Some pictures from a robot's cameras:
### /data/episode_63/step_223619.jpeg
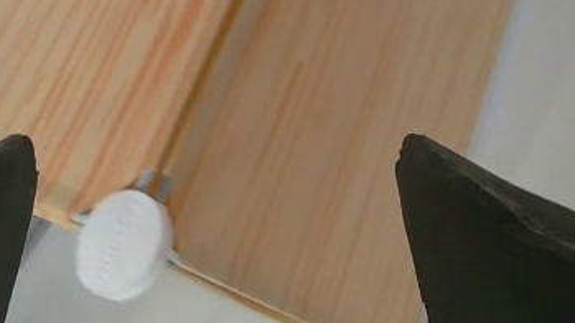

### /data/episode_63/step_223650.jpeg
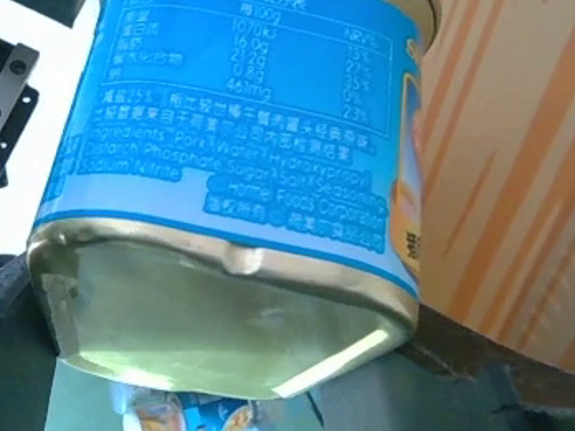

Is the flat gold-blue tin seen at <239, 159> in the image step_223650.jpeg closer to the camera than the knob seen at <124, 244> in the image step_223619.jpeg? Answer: yes
